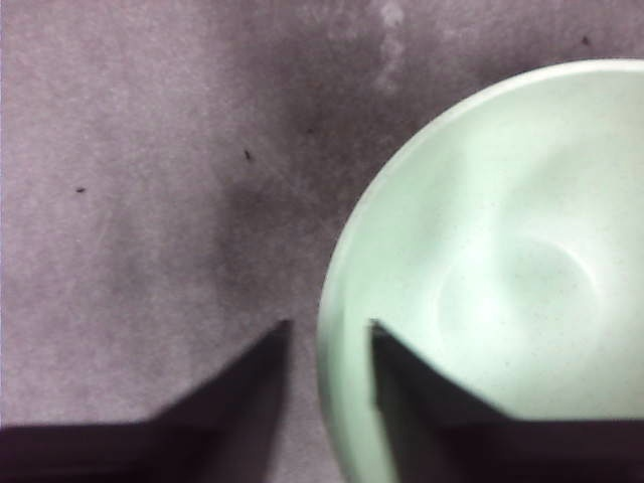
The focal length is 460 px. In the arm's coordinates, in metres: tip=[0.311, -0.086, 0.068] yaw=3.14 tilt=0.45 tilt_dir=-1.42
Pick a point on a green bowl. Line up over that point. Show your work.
Green bowl: at (490, 246)
Going straight down, the gripper lands at: (329, 334)
Error right in the image ≈ 0.060 m
Error up in the image ≈ 0.029 m
Image right, in the arm's axes = (cos(yaw), sin(yaw)) = (cos(3.14), sin(3.14)) = (-1.000, 0.002)
Image up, in the arm's axes = (-sin(yaw), cos(yaw)) = (-0.002, -1.000)
Move = error right × image right + error up × image up = 0.060 × (-1.000, 0.002) + 0.029 × (-0.002, -1.000) = (-0.060, -0.029) m
New position = tip + move = (0.311, -0.086) + (-0.060, -0.029) = (0.251, -0.115) m
Distance to move = √((-0.060)² + (-0.029)²) = 0.067 m
Already lined up (within 0.02 m)? 0.067 ≥ 0.02, so no
